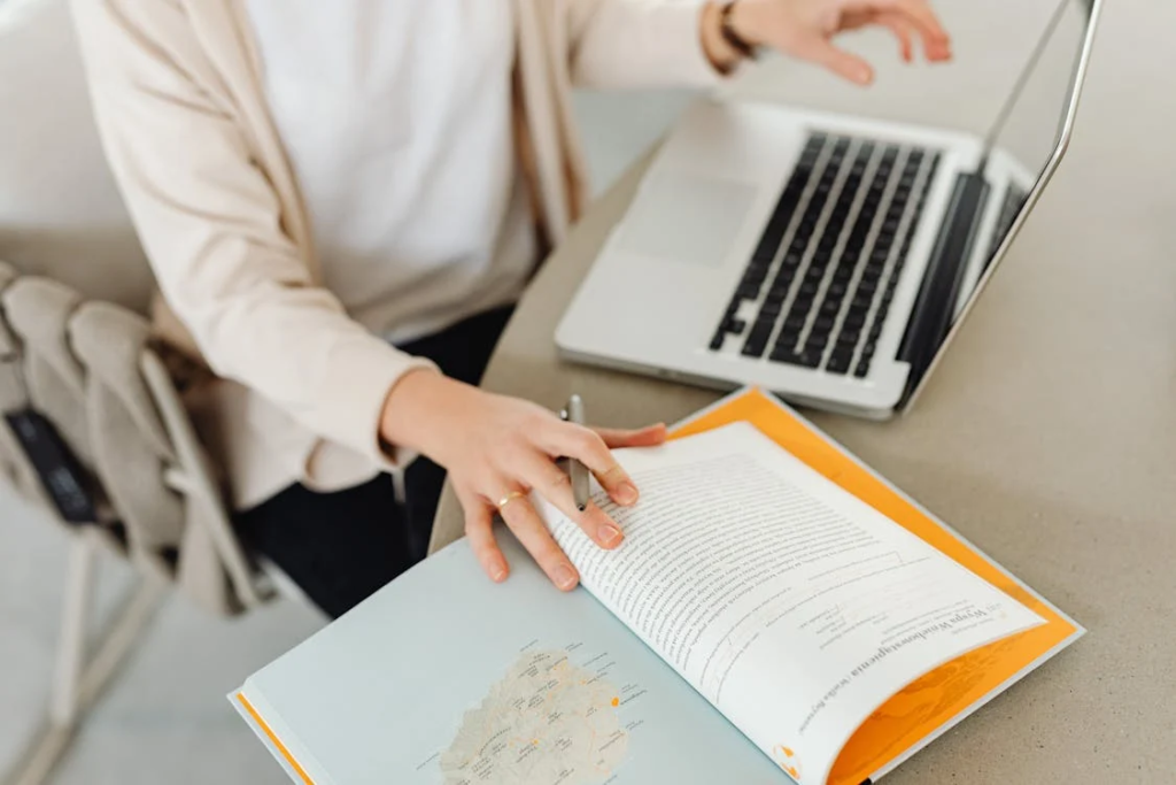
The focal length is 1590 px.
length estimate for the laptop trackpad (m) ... 0.13
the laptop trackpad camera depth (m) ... 1.41
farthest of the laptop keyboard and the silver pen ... laptop keyboard
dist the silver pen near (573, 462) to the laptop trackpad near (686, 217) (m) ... 0.37
